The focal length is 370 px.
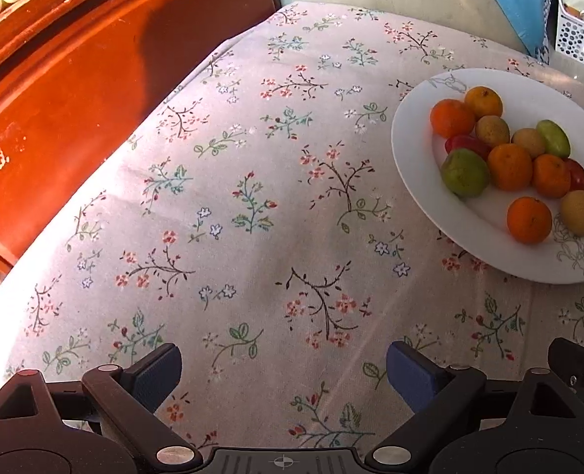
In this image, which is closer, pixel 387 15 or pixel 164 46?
pixel 164 46

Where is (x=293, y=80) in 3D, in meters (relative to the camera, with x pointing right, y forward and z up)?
(0.002, 0.318, 0.143)

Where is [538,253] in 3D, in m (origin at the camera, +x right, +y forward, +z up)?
(0.149, 0.188, -0.008)

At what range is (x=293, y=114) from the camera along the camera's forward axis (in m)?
0.30

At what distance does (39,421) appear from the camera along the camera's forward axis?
59 mm

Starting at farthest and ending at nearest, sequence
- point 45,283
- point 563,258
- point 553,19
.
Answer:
1. point 553,19
2. point 45,283
3. point 563,258

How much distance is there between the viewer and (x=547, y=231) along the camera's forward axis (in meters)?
0.18

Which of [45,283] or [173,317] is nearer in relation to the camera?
[173,317]

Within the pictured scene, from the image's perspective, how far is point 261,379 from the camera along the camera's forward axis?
0.18m

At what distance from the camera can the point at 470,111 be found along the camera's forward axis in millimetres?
233

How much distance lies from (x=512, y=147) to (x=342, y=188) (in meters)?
0.12

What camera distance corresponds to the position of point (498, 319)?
18.2 centimetres

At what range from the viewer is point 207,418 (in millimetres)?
176

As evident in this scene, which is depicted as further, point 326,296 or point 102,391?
point 326,296

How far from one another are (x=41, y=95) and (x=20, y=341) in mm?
194

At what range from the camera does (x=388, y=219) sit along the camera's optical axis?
0.23 metres

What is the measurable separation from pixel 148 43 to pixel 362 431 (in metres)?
0.35

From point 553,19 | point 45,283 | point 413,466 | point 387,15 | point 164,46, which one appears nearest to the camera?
point 413,466

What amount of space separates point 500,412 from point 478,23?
38.2 centimetres

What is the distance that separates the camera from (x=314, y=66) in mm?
323

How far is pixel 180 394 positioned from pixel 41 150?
23.0 centimetres

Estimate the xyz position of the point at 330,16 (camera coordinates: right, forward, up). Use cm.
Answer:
(4.5, 36.9, 25.5)

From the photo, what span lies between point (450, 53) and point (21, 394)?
1.299ft
